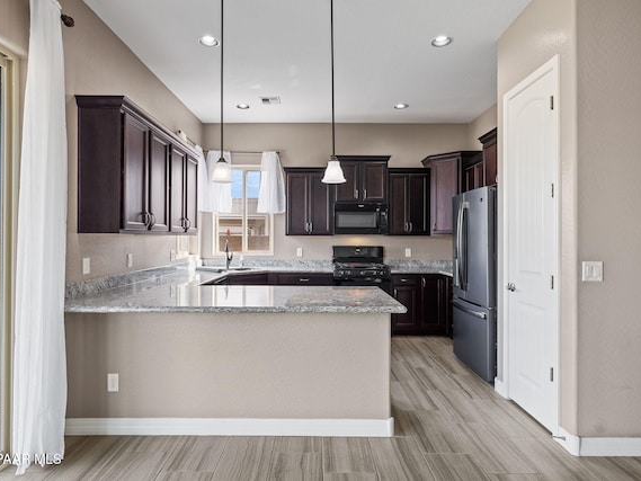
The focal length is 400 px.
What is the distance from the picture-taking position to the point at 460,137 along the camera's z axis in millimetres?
5857

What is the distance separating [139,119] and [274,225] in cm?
309

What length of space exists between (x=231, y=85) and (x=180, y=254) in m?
2.13

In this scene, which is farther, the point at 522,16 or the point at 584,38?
the point at 522,16

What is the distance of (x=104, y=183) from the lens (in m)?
2.62

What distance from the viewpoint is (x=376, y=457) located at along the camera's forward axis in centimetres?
231

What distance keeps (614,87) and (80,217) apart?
336 cm

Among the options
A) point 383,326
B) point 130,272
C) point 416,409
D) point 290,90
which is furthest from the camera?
point 290,90

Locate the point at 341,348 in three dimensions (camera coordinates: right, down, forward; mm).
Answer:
(133, 680, 2549)

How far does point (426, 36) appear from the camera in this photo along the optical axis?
3.33m

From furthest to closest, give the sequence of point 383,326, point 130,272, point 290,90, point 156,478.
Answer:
1. point 290,90
2. point 130,272
3. point 383,326
4. point 156,478

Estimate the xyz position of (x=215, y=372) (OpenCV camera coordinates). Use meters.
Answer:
(-0.66, 0.83, 2.54)

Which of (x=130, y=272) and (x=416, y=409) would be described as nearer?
(x=416, y=409)

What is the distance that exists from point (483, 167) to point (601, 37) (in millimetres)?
1785

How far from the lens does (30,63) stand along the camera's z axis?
2169 millimetres

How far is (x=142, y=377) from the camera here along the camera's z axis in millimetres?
2533

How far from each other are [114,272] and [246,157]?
2.96 metres

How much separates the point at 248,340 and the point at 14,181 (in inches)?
63.9

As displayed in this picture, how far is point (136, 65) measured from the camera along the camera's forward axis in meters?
3.64

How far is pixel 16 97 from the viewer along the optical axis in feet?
7.36

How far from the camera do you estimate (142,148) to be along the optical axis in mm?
2884

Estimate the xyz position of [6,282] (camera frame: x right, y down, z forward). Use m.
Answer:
(-1.76, 0.23, 2.22)
